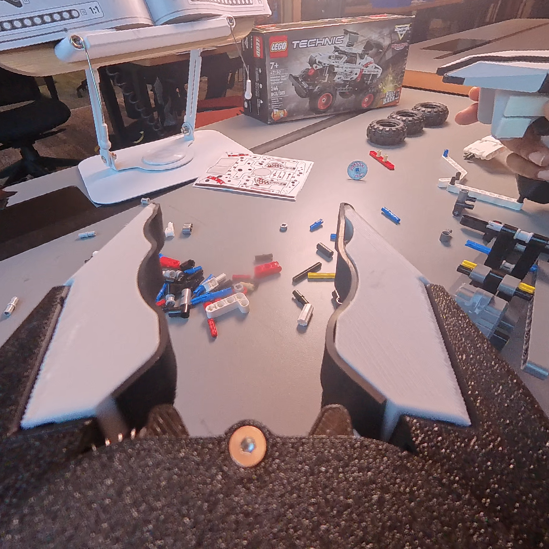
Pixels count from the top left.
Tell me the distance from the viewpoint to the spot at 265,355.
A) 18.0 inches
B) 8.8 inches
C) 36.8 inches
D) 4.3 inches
B

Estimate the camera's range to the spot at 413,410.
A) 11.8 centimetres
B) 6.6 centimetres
B

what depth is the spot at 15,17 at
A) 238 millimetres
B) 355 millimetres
A

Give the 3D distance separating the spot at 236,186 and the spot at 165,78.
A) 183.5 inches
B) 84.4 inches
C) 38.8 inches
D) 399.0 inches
B

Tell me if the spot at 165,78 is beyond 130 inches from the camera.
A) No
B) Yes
A

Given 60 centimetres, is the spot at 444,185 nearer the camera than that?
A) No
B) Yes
B

